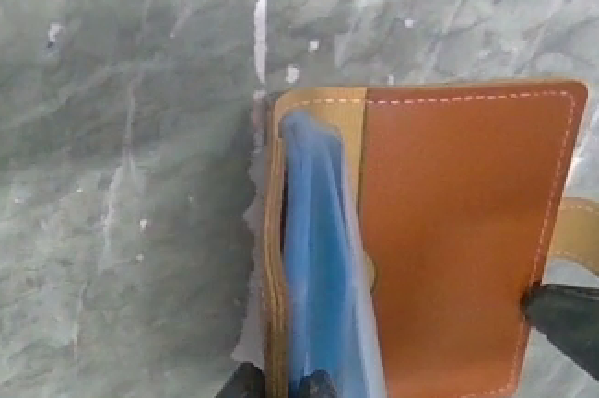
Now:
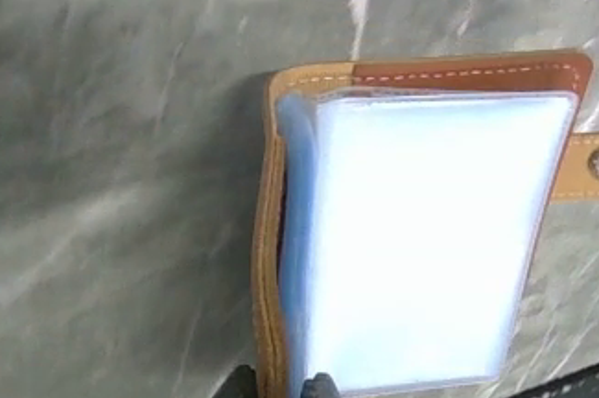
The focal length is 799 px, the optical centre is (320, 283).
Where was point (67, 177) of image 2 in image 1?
out of view
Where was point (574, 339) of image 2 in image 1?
out of view
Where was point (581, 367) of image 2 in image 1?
out of view
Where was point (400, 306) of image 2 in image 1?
out of view
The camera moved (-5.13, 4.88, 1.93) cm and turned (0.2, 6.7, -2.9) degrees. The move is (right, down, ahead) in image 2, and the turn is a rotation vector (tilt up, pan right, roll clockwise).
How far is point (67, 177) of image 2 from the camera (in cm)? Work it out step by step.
In image 1: out of view, so can't triangulate
Depth ~ 17.0 cm
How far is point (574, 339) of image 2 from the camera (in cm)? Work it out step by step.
In image 1: out of view, so can't triangulate
Depth ~ 34.4 cm
